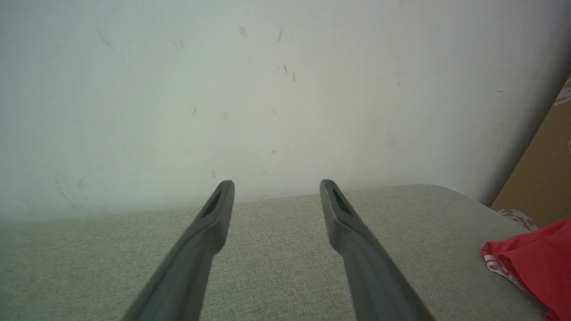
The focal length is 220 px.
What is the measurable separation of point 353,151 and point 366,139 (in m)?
0.043

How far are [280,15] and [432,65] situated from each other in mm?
390

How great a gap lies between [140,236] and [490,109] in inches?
36.70

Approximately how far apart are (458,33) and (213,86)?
57.5 centimetres

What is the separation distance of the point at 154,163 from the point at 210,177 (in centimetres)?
10.6

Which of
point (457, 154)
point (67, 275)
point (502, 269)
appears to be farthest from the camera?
point (457, 154)

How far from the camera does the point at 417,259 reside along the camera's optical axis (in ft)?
0.872

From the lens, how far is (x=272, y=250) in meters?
0.259

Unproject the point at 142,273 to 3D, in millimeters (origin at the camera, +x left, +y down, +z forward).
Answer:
(140, 118, 213)

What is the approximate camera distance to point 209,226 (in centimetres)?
7.6

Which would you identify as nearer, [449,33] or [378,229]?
[378,229]

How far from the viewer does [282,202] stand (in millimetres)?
381

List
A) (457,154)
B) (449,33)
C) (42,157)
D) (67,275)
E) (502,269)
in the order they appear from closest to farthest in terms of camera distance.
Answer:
(67,275) < (502,269) < (42,157) < (449,33) < (457,154)

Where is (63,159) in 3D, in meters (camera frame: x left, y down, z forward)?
(0.373, 0.008, 0.359)

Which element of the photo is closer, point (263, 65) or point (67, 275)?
point (67, 275)

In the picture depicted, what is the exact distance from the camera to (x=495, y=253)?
27.4cm

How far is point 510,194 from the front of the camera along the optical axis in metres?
0.767

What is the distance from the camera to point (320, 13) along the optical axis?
1.289 feet

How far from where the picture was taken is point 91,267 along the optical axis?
215 mm

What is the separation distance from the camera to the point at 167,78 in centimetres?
36.0

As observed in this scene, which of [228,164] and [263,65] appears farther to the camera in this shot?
[228,164]

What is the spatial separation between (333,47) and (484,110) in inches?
22.34

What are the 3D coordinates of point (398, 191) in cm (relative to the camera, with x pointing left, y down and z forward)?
(-24.1, 7.9, 46.5)
